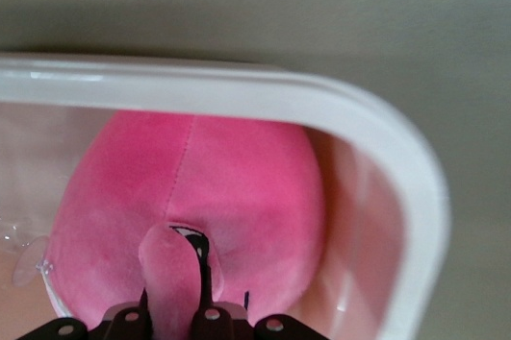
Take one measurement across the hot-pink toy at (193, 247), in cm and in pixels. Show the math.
Actual size: about 13.2 cm
Endpoints: (50, 237), (319, 257)
Size in the image = sqrt((319 - 50)^2 + (257 - 237)^2) = 270 px
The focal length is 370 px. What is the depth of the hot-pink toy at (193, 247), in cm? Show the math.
Depth = focal length * actual size / size in the image = 370 * 13.2 / 270 = 18.1 cm
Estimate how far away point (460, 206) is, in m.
0.271
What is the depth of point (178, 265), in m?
0.125
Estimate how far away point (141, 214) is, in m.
0.155
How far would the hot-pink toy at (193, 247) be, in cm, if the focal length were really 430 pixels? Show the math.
Depth = focal length * actual size / size in the image = 430 * 13.2 / 270 = 21.0 cm
